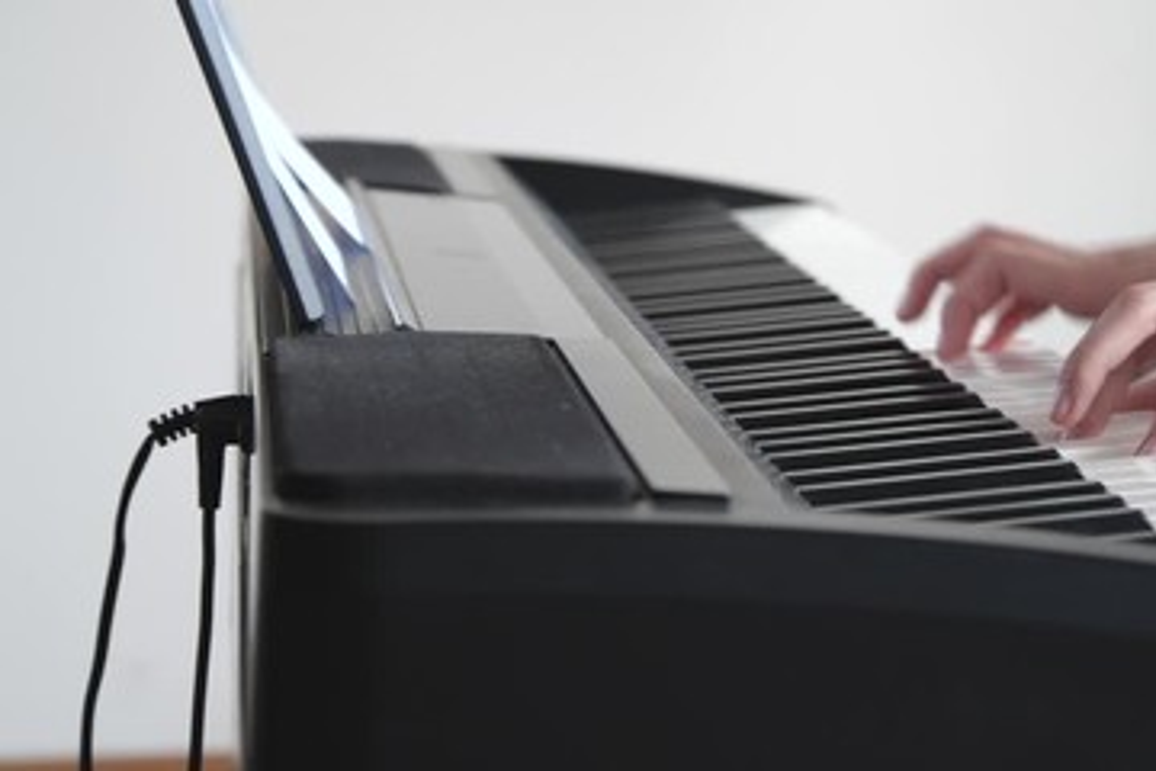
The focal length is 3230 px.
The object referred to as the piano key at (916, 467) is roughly 92 mm long.
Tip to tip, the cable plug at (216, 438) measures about 38 mm.
